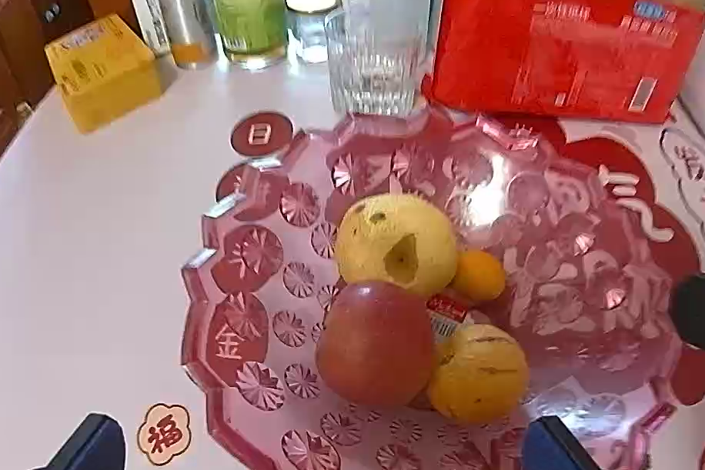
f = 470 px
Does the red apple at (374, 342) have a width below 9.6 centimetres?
yes

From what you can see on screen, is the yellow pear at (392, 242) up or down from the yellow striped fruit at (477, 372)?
up

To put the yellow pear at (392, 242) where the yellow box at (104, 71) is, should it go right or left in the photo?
left

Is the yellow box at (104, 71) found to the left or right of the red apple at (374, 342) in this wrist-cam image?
left

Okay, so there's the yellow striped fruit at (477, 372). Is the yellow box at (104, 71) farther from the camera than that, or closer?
farther

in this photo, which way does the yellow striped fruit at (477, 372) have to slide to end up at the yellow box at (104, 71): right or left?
left

